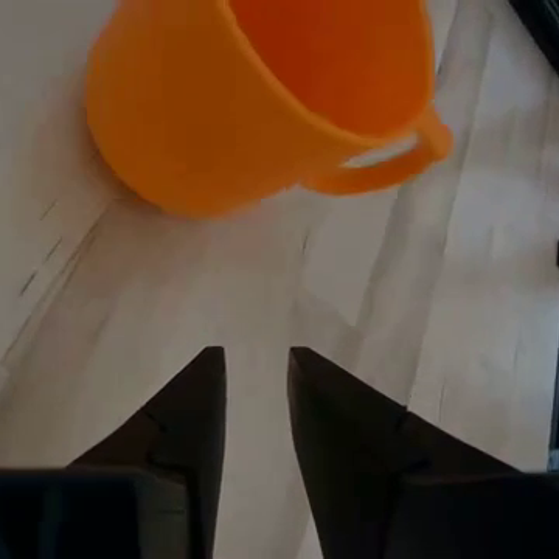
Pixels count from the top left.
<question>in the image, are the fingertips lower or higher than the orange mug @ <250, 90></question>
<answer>lower</answer>
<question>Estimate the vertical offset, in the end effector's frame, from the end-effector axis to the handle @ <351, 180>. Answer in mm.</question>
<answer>28 millimetres up</answer>
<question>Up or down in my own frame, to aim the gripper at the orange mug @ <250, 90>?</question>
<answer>up</answer>
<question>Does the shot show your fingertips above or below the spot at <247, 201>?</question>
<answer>below</answer>
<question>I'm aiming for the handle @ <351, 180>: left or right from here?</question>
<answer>right</answer>
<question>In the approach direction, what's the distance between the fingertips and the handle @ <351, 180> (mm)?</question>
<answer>about 93 millimetres</answer>
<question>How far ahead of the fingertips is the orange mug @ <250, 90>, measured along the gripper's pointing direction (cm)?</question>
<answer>about 3.3 centimetres</answer>
